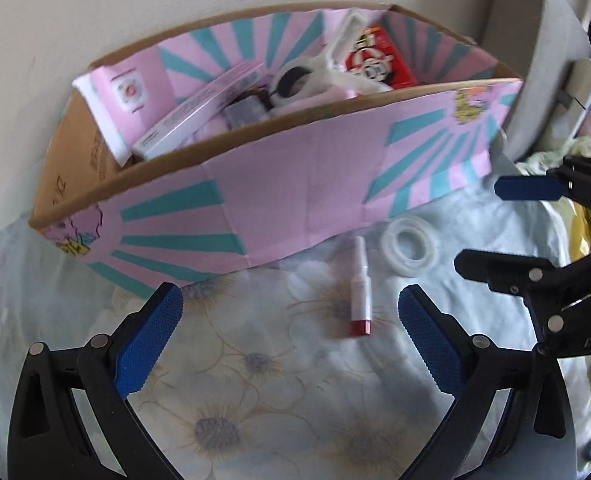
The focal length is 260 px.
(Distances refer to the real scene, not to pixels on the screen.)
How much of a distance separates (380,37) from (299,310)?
207mm

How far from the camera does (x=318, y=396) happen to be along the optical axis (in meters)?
0.138

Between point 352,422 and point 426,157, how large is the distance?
0.171m

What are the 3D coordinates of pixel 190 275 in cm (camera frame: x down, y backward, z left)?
(2.2, -15.0, 6.4)

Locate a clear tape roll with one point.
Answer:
(409, 247)

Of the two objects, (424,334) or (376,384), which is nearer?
(424,334)

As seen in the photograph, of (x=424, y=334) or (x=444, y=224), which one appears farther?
(x=444, y=224)

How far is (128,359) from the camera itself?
0.066 m

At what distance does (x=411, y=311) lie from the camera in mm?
100

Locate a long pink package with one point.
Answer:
(202,107)

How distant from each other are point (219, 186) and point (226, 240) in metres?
0.041

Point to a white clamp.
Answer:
[321, 69]

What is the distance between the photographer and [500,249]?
184 mm

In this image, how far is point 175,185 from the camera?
9.2 cm

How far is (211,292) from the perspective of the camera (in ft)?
0.543

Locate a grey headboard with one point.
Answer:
(544,43)

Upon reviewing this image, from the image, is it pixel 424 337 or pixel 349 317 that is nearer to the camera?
pixel 424 337

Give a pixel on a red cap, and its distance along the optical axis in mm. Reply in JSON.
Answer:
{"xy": [360, 328], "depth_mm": 154}

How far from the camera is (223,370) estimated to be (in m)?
0.143

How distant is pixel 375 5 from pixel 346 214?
236 mm

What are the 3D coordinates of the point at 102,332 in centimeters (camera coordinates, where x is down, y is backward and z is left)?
(6.9, -14.2, 13.8)

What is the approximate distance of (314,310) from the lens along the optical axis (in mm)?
165
